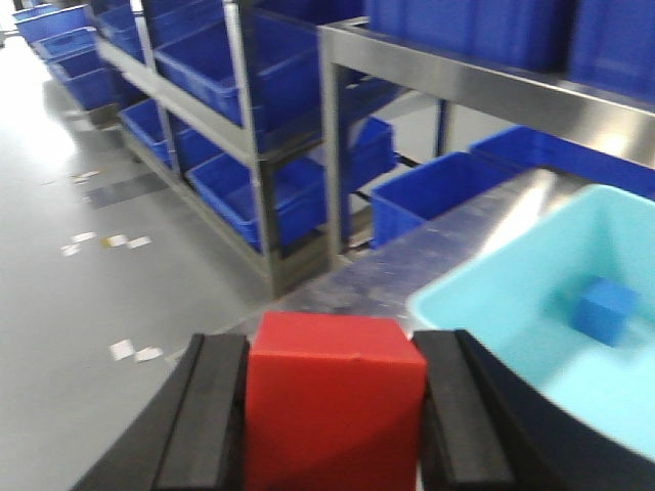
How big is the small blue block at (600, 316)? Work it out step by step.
Real size ≈ 4.9 cm
Edges: (591, 336), (617, 283)
Size in pixels = √((617 − 591)² + (336 − 283)²) = 59 px
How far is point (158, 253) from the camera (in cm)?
187.9
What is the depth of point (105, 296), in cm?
168.4
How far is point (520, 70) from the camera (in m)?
0.67
